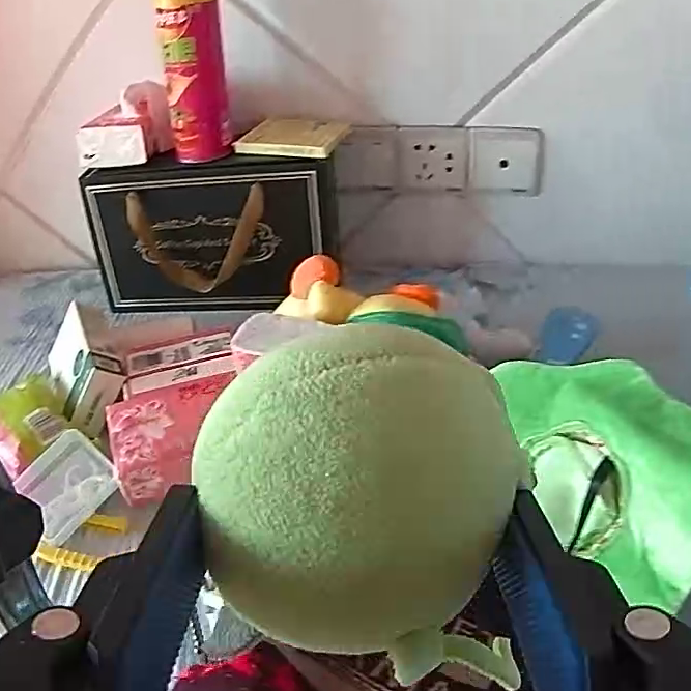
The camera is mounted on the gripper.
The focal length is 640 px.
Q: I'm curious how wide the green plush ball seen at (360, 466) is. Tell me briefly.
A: Roughly 2.2 in.
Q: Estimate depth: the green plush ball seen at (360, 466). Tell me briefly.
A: Estimated at 3.9 in.
